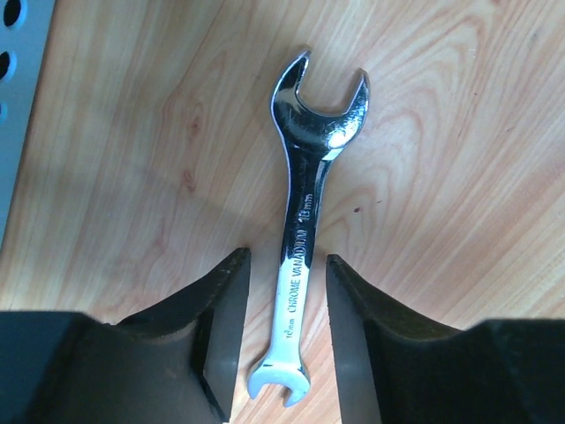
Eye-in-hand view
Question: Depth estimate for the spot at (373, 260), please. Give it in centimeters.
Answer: It's about 15.6 centimeters away.

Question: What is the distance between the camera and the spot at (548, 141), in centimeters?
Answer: It's about 13.6 centimeters away.

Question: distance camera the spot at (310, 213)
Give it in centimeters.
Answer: Depth: 14.0 centimeters.

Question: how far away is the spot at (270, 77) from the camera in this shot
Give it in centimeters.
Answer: That's 12.1 centimeters.

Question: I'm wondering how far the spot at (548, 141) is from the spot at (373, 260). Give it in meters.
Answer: Around 0.084 meters, point to point.

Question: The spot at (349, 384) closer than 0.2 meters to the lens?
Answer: yes

